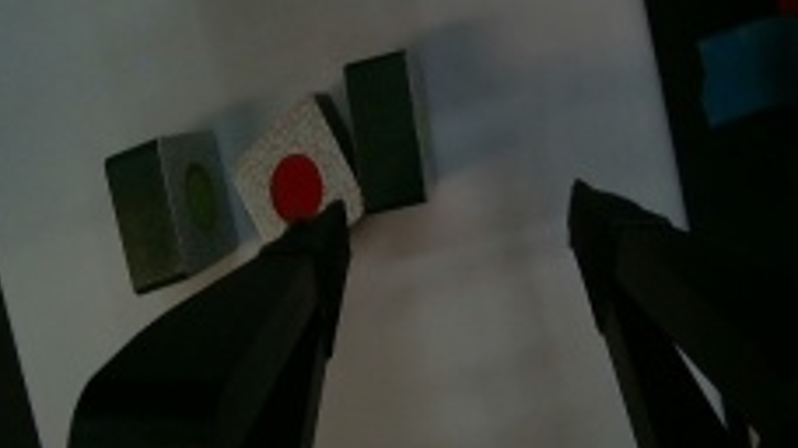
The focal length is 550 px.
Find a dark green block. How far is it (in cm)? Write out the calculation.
Position in the image: (386, 92)
Opposite edges: (356, 136), (422, 127)
Apparent span = √((422 − 356)² + (136 − 127)²) = 67 px
Physical span ≈ 2.2 cm
Depth = focal length × physical span ÷ apparent span = 550 × 2.2 ÷ 67 = 18.1 cm
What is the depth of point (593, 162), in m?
0.208
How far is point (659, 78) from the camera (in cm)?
20.3
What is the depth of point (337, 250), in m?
0.134
